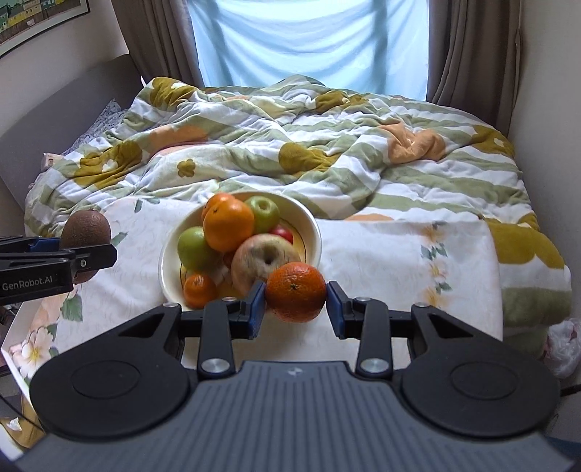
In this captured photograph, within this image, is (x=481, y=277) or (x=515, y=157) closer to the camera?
(x=481, y=277)

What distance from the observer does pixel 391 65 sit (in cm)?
115.0

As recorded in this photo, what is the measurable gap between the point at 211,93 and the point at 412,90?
101.8 cm

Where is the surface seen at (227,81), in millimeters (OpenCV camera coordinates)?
(-406, -867, 1463)

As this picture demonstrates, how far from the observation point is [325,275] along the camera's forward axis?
302 mm

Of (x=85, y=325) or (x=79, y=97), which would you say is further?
(x=79, y=97)

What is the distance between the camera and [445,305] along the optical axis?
0.831ft

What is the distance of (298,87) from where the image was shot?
1076 millimetres

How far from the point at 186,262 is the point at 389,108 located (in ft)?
3.182

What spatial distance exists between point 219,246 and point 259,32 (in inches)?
55.54

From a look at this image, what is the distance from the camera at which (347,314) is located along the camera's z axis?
98 mm

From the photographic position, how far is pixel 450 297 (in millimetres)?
259

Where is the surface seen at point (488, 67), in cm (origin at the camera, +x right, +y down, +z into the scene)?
(87.2, -69.7, 82.1)

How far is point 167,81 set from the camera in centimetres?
100.4

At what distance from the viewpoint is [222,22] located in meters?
1.183

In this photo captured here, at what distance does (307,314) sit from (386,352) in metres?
0.066

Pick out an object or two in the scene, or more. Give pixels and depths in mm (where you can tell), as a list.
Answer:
- white plastic bag (560,349)
- big pale apple (264,259): 253 mm
- rumpled striped quilt (290,138)
- floral cloth (399,254): 310 mm
- small mandarin (199,289): 267 mm
- cream bowl (313,232): 305 mm

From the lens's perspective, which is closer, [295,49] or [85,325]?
[85,325]
